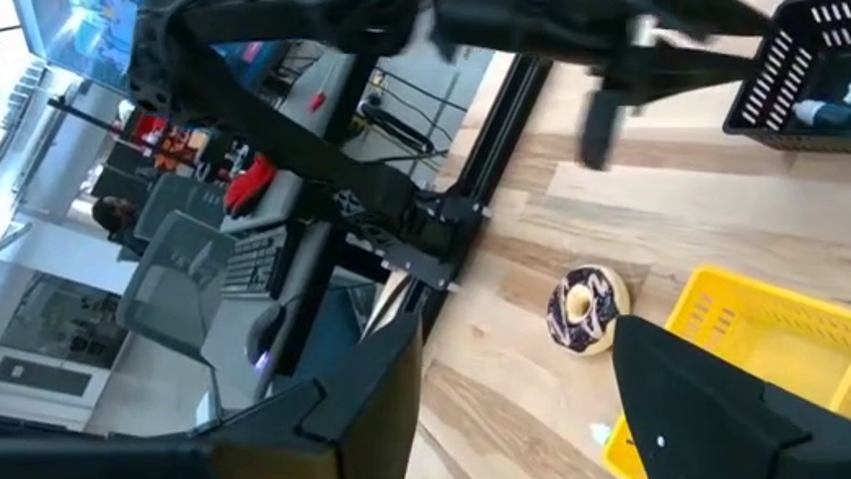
My fingers vs the yellow basket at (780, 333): how far apart, left to right?

20.0 centimetres right.

What's the fingertip-to-target distance if the target is the chocolate doughnut at (590, 294)?

37.2 centimetres.

What's the remaining forward stroke to the yellow basket?

21.8 centimetres.

